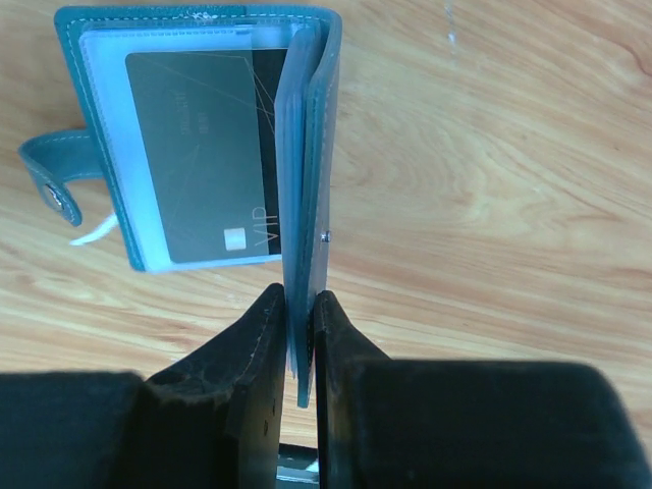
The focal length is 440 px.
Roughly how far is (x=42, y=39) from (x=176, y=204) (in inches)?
2.81

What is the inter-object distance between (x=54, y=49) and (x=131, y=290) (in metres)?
0.10

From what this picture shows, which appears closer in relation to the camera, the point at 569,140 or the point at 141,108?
the point at 141,108

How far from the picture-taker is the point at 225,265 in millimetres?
188

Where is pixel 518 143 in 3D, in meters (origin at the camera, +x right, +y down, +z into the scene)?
(0.084, -0.044, 0.191)

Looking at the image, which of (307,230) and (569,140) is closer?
(307,230)

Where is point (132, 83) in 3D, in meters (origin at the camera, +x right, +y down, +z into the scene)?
(-0.062, -0.052, 0.137)

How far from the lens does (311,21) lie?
13.1 cm

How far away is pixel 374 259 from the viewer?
0.21 metres

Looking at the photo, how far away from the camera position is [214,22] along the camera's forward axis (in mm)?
133

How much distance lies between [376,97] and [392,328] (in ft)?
0.38

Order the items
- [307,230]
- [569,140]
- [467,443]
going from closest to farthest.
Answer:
[467,443]
[307,230]
[569,140]

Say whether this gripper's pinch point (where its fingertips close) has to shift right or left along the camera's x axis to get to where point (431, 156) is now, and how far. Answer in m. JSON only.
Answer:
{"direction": "right", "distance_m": 0.054}

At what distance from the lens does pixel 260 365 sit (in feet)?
0.29

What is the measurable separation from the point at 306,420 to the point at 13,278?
16.4cm

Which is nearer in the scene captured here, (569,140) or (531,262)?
(569,140)

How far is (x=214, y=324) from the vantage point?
0.21m

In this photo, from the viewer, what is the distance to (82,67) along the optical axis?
133mm

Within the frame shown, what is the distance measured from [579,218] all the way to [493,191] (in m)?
0.05

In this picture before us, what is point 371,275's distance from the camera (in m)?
0.21

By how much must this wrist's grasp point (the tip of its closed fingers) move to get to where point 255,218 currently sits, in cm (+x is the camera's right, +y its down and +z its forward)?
(-2.0, -2.8, 2.7)

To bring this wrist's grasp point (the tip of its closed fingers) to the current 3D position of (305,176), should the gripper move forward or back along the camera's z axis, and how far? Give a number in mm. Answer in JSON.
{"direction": "back", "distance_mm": 52}

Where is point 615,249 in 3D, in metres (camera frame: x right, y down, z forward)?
(0.149, 0.002, 0.227)

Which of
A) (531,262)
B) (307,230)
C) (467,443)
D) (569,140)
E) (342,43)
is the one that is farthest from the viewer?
(531,262)

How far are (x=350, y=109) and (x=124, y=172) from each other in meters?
0.09

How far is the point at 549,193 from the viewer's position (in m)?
0.20

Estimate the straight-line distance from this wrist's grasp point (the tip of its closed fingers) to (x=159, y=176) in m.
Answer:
0.07
